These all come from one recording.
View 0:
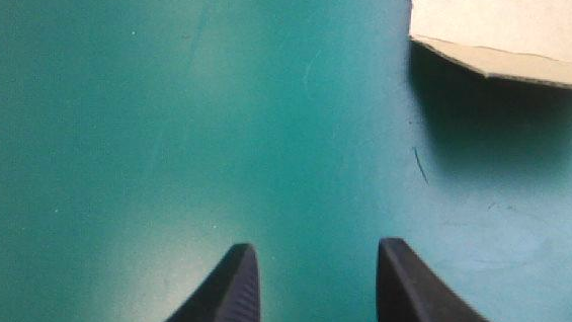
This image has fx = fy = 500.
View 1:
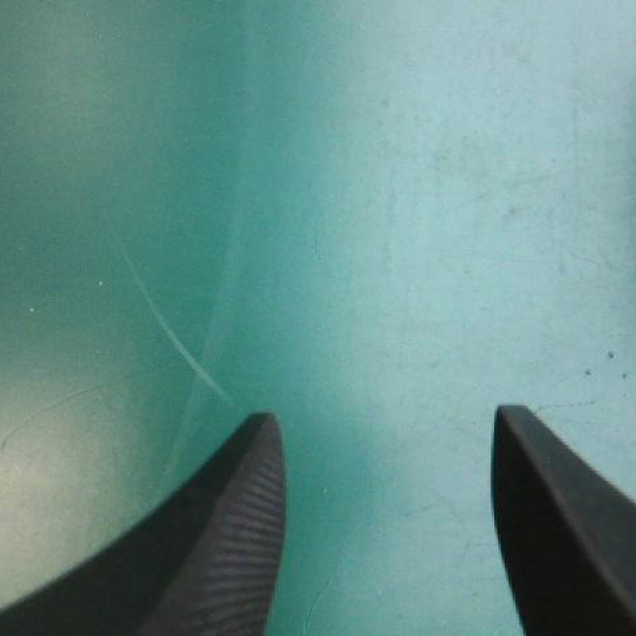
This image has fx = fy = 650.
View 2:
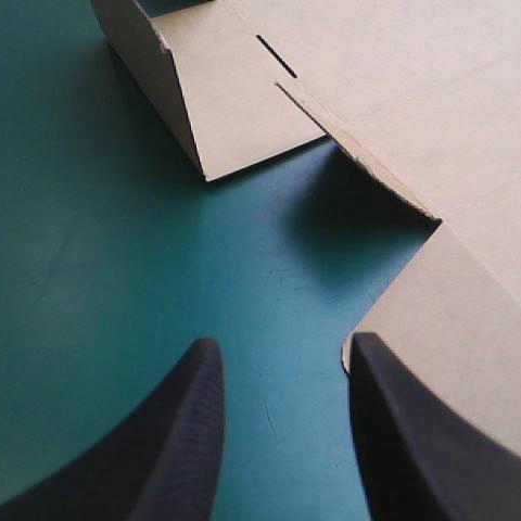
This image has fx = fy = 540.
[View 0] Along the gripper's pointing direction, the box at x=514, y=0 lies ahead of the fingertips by 16.9 centimeters.
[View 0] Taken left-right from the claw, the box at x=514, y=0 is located 10.5 centimeters right.
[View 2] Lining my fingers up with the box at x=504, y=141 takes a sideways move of 14.7 centimeters right.
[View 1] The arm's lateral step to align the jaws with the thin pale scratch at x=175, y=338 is 8.7 centimeters left.
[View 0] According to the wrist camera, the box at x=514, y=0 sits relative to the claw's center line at 5.0 centimeters up.
